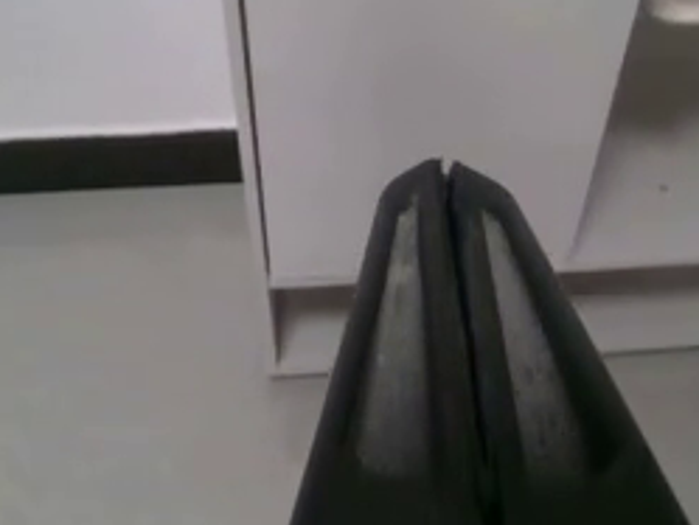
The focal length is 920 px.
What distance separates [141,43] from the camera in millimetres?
856

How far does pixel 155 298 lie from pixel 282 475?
0.22 metres

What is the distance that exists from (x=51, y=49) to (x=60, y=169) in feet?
0.47

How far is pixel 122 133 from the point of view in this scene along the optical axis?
0.93 meters

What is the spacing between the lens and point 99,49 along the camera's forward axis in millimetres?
857

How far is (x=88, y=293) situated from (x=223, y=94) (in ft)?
0.77

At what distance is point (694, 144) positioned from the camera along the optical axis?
847mm

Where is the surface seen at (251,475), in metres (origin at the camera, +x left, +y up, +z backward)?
(0.083, -0.180, -0.791)

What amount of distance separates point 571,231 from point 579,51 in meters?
0.18

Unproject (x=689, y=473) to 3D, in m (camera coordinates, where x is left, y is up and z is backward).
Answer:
(-0.296, -0.183, -0.801)

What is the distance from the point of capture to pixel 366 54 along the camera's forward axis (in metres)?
0.56

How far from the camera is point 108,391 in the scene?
836 mm

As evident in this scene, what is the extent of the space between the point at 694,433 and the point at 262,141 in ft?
1.60

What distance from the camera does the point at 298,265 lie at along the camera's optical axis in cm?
70.4

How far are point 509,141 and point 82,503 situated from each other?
457mm

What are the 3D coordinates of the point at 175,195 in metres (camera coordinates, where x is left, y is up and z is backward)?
(0.183, 0.072, -0.976)

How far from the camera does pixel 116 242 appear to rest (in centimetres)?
93.7

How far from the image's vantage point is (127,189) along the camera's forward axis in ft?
3.21
